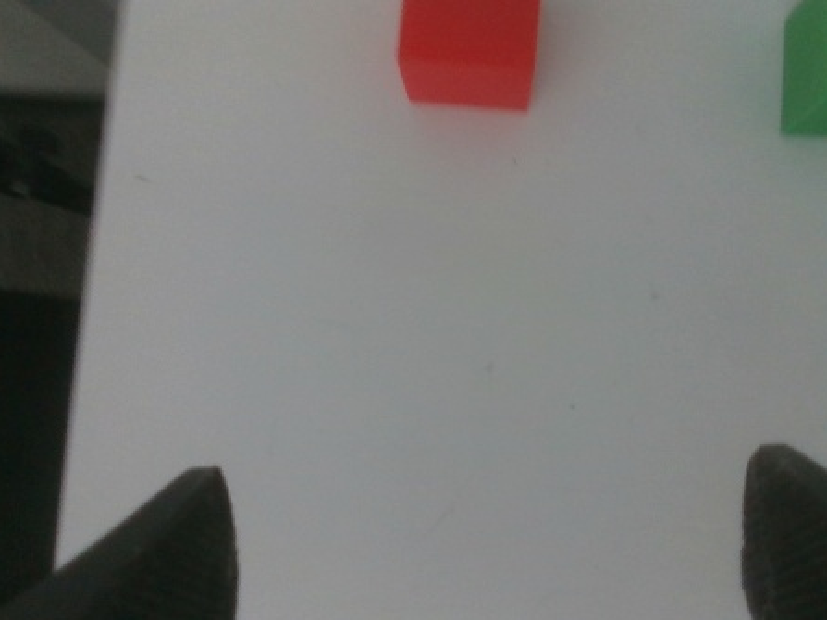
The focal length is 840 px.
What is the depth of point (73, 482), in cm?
33.4
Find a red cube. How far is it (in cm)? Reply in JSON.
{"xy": [469, 39], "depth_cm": 28.9}
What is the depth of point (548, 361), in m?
0.33
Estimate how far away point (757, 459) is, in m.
0.11
